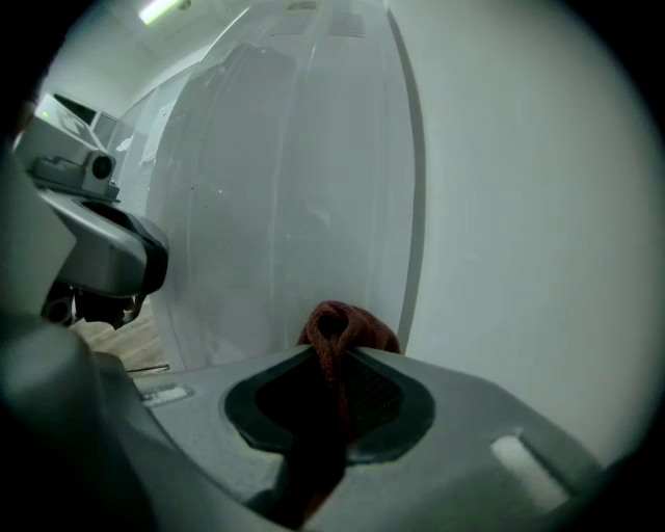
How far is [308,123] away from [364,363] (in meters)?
0.217

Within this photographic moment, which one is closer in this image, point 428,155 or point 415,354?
point 428,155

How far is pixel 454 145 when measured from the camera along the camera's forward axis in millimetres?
149

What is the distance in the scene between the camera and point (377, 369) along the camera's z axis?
0.071 metres

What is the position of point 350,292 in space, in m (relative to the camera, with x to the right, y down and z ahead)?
(0.018, 0.025, 0.160)

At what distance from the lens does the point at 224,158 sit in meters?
0.125

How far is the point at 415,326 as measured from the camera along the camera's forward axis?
0.174 meters

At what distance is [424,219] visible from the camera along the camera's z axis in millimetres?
159

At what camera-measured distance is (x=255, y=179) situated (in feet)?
0.437

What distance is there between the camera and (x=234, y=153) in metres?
0.126

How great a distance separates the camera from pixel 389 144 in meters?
0.142

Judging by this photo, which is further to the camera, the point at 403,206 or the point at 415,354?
the point at 415,354

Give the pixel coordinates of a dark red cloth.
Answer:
[343,326]

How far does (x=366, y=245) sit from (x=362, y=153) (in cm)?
9.9

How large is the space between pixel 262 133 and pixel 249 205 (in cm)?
8.1

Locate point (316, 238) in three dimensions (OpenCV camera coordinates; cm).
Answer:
(-1.6, -2.9, 14.9)

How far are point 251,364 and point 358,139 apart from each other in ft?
0.697

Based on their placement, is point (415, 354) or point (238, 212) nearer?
point (238, 212)
